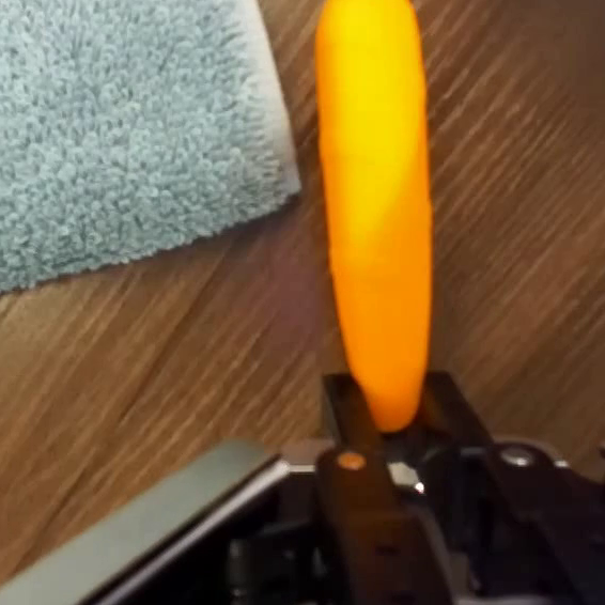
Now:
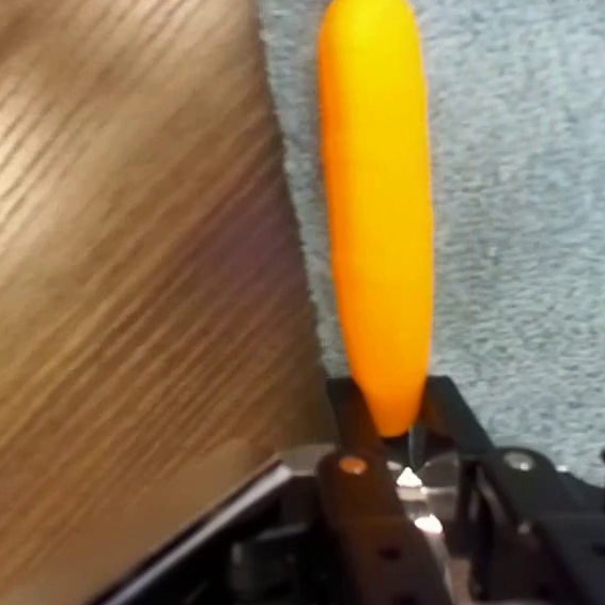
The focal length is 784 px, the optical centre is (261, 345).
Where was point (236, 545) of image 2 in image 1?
on the gripper
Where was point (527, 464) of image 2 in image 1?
on the gripper
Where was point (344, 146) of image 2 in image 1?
moved
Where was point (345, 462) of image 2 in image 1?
on the gripper
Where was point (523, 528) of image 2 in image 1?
on the gripper
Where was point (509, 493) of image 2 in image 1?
on the gripper
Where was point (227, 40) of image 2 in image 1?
out of view
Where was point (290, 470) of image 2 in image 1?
on the gripper
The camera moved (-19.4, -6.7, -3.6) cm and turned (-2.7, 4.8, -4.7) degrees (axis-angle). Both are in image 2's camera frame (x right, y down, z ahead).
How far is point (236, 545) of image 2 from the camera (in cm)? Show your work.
Match in image 1: it moves with the camera, so can't triangulate
Depth by eye: about 11.0 cm
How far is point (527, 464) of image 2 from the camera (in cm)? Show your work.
Match in image 1: it moves with the camera, so can't triangulate
Depth by eye: about 12.7 cm
